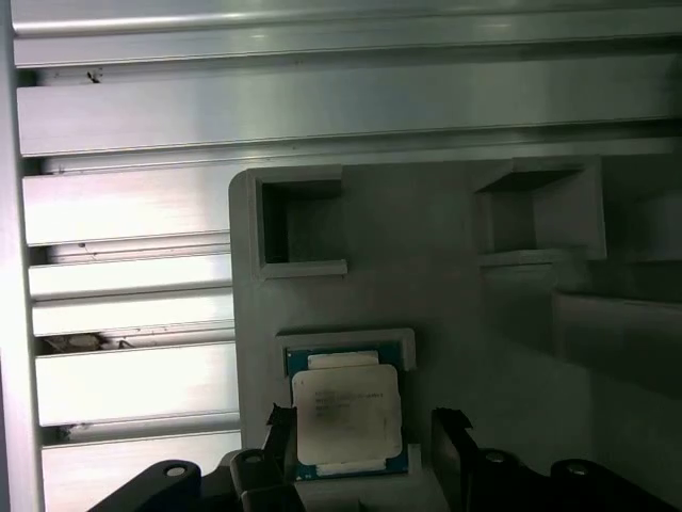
Measured in 3D, the distance from the grey tray at (x=470, y=308) to the cpu at (x=346, y=420) is 0.072 meters.
In this image, the depth of pixel (x=665, y=194) is roughly 0.168 meters.
The distance between the lens and the grey tray at (x=470, y=308) is 0.186 meters.
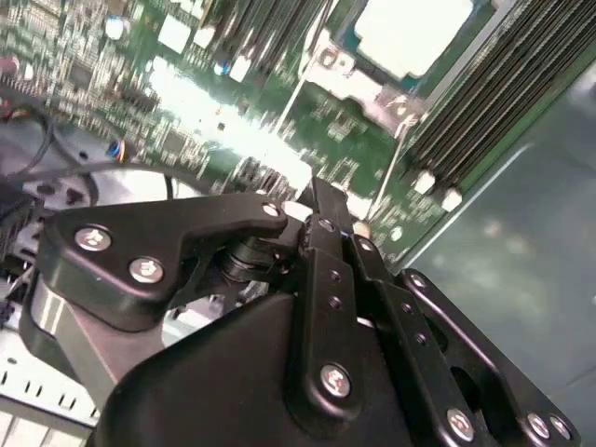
Measured in 3D, the distance from the cpu at (x=410, y=32) to pixel (x=450, y=24) is 0.019 meters.
In this image, the depth of the cpu at (x=410, y=32) is roughly 0.177 meters.
The distance between the lens and pixel (x=564, y=195) is 0.214 meters.
